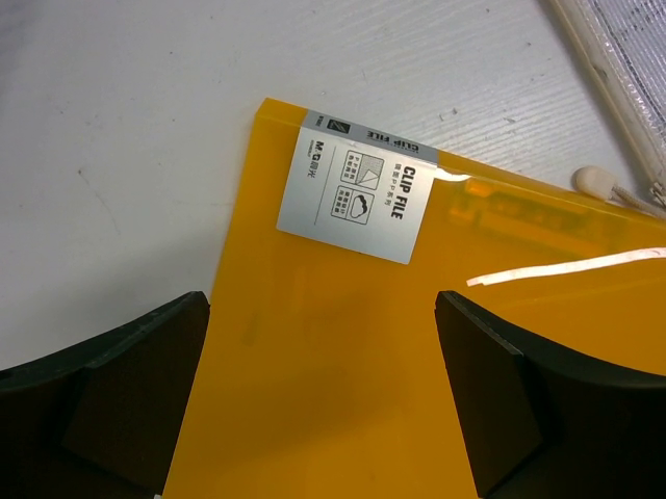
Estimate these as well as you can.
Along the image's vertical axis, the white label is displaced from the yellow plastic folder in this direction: up.
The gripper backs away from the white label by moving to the left.
